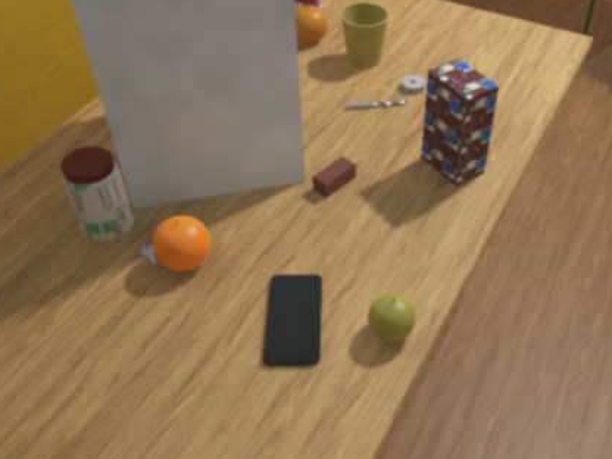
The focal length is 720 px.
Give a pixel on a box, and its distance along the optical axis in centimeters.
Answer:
(458, 121), 103.2 centimeters

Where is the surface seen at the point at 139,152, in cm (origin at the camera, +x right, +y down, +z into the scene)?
(-23.2, -10.9, 103.8)

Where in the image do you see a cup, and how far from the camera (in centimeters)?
(364, 37), 129.8 centimeters

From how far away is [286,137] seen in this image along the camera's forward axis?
106.8 centimetres

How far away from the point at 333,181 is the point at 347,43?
0.36 metres

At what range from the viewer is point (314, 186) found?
110.9 cm

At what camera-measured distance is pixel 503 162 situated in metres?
1.15

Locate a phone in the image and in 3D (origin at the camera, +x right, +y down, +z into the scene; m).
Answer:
[293, 321], at (-0.015, 0.118, 0.928)

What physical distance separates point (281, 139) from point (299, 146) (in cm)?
3.1

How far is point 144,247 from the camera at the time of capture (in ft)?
3.42

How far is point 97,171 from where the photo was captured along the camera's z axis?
97.8cm

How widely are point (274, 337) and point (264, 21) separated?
0.40 meters

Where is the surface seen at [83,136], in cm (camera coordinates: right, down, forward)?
(-36.7, -15.6, 123.9)

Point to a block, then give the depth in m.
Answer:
(334, 177), 1.095 m

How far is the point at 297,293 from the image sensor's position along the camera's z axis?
0.96 metres

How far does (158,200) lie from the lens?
3.625 ft

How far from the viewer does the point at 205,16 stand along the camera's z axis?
0.92 m
